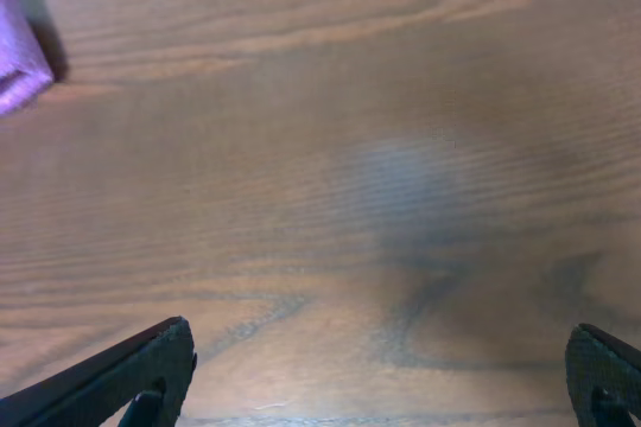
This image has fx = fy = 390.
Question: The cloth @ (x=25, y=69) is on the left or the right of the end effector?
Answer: Left.

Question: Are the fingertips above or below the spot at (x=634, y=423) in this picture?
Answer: Above.

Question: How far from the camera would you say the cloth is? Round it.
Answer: 0.29 m.

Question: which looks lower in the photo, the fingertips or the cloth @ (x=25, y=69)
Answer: The fingertips.

